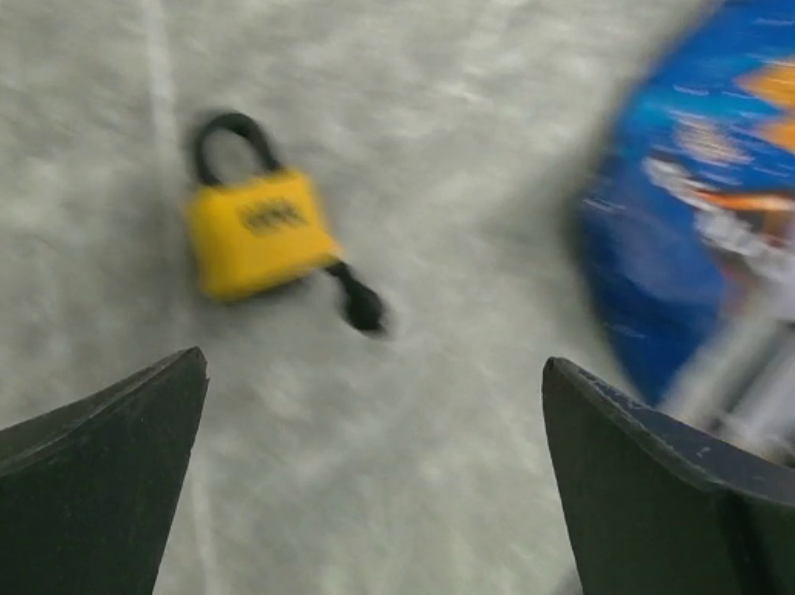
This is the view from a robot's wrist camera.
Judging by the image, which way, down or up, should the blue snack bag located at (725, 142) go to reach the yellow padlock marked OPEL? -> down
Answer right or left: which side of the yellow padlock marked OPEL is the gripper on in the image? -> right
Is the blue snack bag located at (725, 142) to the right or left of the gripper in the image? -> right
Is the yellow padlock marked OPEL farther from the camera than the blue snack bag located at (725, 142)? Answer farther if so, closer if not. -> closer
